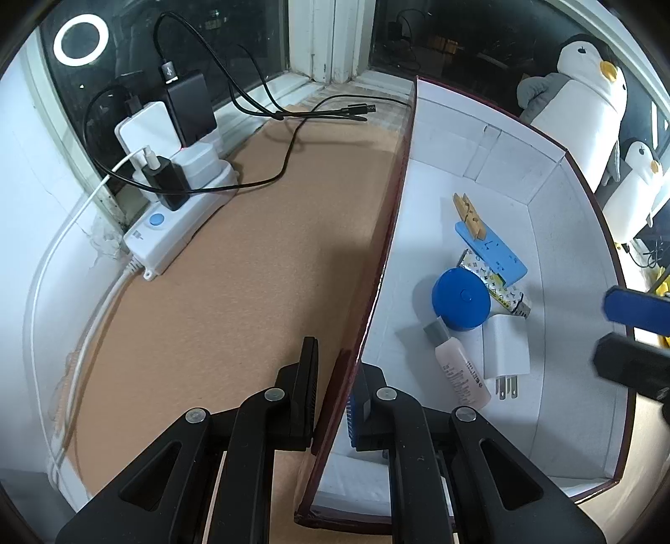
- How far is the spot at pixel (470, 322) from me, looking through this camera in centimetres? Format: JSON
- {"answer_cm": 16.7}
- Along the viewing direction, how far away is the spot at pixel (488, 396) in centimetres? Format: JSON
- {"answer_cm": 13.6}
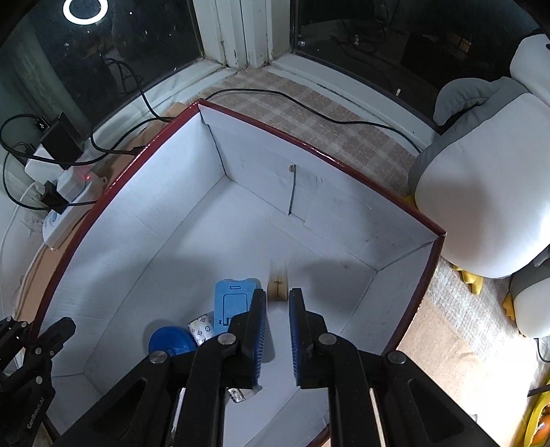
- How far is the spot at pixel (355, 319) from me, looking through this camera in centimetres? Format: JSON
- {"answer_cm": 16.3}
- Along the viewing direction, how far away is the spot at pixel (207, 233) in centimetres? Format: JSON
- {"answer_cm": 21.1}
